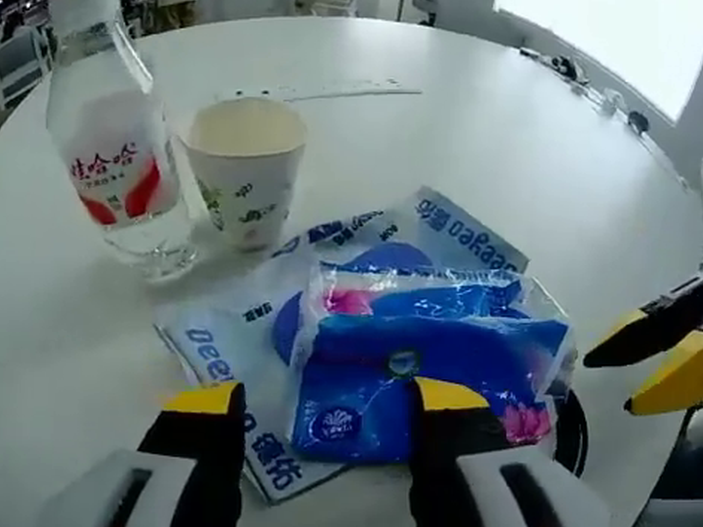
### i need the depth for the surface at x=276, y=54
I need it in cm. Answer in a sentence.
Along the camera's viewing axis, the surface at x=276, y=54 is 44.7 centimetres out.

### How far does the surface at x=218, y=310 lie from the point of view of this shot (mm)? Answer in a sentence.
The range from the camera to the surface at x=218, y=310 is 159 millimetres.

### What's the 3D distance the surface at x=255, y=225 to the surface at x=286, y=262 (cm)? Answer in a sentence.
The real-world distance between the surface at x=255, y=225 and the surface at x=286, y=262 is approximately 3.0 centimetres.

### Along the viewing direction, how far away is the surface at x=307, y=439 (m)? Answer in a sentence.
The distance from the camera to the surface at x=307, y=439 is 0.121 metres.

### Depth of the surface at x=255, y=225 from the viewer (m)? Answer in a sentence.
Relative to the camera, the surface at x=255, y=225 sits at a depth of 0.181 metres.

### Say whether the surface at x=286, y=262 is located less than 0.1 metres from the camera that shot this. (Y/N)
N.

